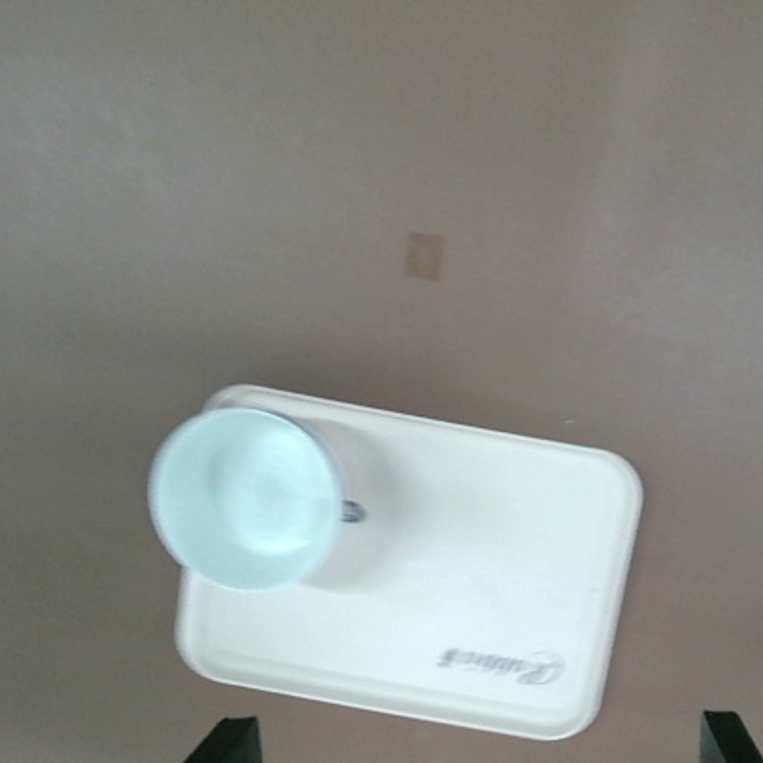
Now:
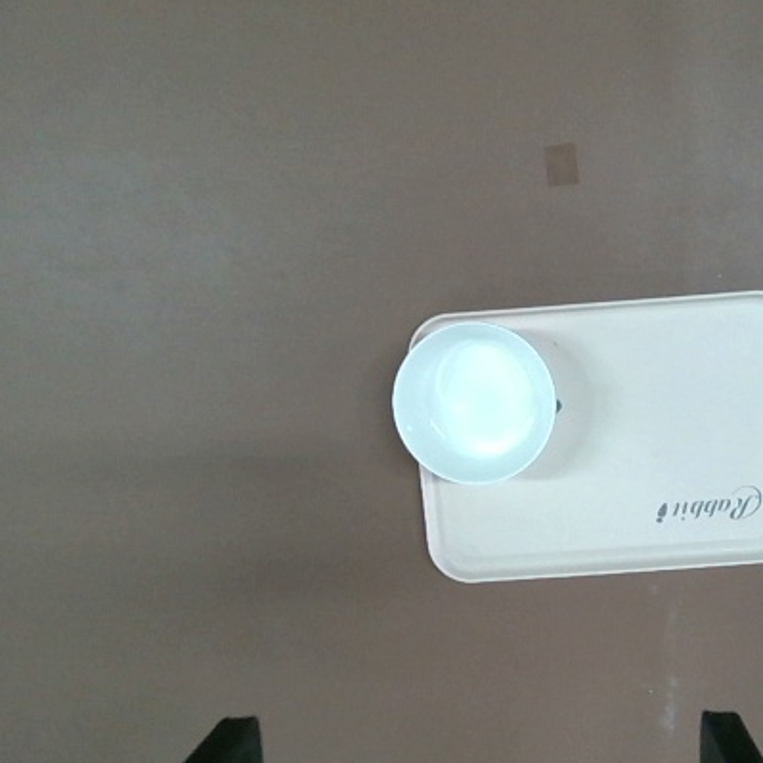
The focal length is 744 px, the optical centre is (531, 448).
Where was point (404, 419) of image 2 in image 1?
[168, 493]
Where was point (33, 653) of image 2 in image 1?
out of view
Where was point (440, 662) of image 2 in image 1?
[168, 758]
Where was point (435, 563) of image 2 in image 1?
[180, 651]
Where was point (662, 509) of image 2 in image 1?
[448, 654]
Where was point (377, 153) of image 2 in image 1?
[223, 188]
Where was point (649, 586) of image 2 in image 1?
[417, 732]
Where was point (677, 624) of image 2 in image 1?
out of view
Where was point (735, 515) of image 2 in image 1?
[526, 680]
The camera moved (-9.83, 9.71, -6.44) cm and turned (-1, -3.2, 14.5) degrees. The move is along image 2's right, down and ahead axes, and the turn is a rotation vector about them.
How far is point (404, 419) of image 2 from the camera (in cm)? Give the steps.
Match in image 1: (168, 493)
Lens distortion: small
With the camera's turn undone = (168, 493) rotated by (1, 3.2, -14.5) degrees = (239, 561)
Disparity in x = 239 - 404 = -165 px
Pixels from centre = 239 - 531 = -292 px
Depth = (focal length * move right - pixels from centre * move ahead) / disparity = (744 * (-9.83) - (-292) * (-6.44)) / (-165) = (-7313.52 - 1880.48) / (-165) = -9194 / (-165) = 55.7 cm
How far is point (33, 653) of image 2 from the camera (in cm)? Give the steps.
Match in image 1: out of view, so can't triangulate
Depth: about 63.5 cm
